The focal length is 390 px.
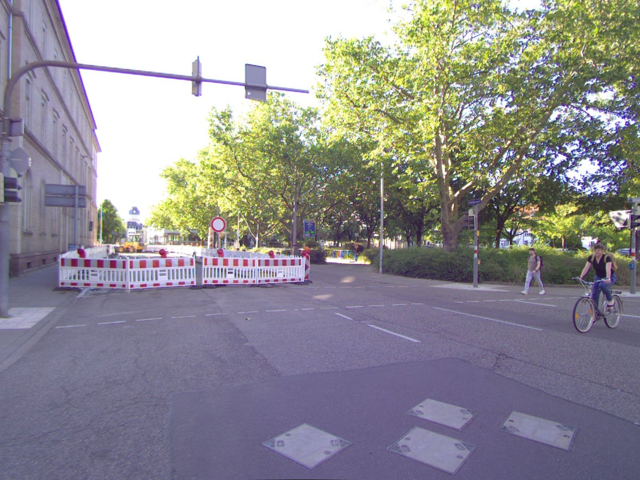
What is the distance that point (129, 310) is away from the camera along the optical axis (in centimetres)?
907

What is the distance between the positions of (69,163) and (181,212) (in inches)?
1320

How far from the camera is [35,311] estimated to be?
8882 millimetres

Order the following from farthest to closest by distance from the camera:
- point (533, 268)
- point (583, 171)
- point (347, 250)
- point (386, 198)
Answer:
1. point (347, 250)
2. point (386, 198)
3. point (583, 171)
4. point (533, 268)

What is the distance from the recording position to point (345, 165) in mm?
32622

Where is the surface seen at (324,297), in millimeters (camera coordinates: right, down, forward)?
(122, 1645, 11756)

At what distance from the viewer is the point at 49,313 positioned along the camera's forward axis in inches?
341

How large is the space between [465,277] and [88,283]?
15230mm

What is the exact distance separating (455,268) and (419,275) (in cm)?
229

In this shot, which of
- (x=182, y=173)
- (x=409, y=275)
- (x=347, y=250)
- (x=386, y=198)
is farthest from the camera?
(x=182, y=173)

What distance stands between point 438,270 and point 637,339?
481 inches

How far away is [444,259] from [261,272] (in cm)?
965

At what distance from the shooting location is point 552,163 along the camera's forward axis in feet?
95.3

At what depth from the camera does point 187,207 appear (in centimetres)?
6586

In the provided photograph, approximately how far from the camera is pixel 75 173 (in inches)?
1273

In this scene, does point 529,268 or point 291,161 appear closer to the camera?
point 529,268

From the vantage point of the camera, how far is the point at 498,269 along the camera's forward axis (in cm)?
1781

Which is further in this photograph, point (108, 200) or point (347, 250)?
point (108, 200)

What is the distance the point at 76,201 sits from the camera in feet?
63.9

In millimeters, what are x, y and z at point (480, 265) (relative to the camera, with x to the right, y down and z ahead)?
(7209, 1119, 18004)

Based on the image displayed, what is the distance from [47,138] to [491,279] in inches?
946

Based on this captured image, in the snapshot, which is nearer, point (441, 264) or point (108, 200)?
point (441, 264)

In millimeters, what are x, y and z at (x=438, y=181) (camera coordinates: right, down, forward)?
(5406, -2604, 18332)
